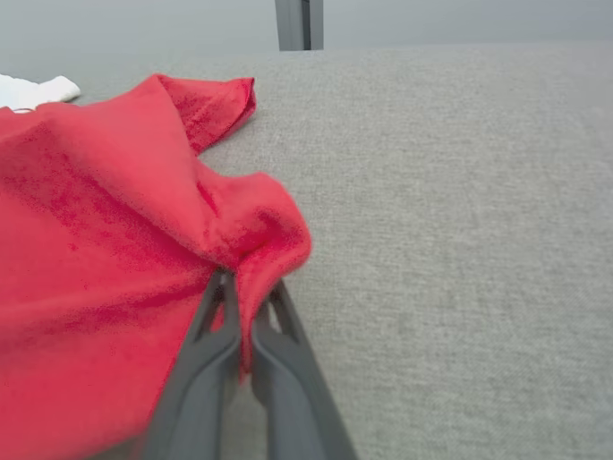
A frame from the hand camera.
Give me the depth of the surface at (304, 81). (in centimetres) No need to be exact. 29 cm
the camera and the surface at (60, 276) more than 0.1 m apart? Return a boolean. True
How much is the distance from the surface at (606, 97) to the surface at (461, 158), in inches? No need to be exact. 4 in
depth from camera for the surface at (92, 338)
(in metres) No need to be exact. 0.13 m
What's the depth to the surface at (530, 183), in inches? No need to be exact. 8 in
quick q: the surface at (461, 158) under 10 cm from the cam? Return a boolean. False
